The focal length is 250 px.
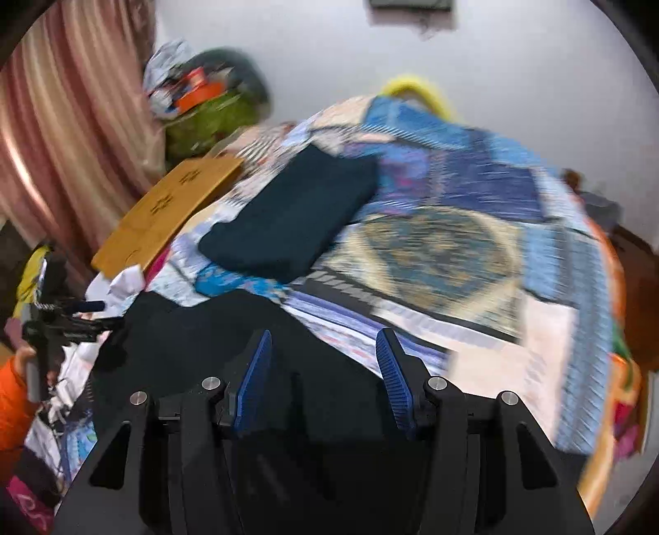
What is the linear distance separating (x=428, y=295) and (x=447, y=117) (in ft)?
4.123

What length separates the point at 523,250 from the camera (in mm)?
252

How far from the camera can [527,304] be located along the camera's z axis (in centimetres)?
22.4

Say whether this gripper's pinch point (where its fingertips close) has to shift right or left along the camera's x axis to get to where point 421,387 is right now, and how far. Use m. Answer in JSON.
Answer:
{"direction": "right", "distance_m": 0.032}

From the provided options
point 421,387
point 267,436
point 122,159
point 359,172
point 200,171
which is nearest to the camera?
point 421,387

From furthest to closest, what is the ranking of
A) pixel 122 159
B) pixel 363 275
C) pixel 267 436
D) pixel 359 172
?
pixel 122 159, pixel 359 172, pixel 363 275, pixel 267 436

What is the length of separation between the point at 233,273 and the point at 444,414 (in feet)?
1.227

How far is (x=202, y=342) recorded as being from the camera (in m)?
0.212

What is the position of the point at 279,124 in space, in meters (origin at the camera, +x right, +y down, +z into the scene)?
(-0.167, -0.577, 0.865)

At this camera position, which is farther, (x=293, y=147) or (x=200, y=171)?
(x=200, y=171)

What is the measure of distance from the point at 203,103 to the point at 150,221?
929 mm

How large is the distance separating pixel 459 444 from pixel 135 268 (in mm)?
598

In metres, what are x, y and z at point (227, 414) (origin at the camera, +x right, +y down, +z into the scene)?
(-0.028, 0.042, 0.064)

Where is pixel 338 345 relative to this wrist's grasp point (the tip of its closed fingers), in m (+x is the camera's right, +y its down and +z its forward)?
(0.013, 0.026, 0.084)

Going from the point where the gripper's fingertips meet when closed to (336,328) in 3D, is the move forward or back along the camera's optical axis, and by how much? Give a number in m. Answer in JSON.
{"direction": "forward", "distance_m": 0.096}

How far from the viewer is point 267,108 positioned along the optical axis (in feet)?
4.555

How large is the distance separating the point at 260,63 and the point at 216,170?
104.6 centimetres

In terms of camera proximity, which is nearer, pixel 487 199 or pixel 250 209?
pixel 487 199

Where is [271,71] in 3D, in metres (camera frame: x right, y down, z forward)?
(-0.305, -1.202, 1.151)

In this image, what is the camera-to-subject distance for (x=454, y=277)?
25.0cm

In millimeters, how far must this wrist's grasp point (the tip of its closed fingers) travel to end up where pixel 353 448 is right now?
81

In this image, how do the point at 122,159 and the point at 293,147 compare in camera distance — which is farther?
the point at 122,159

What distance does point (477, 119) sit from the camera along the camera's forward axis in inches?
37.26

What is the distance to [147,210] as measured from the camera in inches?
24.44

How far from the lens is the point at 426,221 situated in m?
0.303

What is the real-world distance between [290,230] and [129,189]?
148.6cm

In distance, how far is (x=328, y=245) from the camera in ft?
1.041
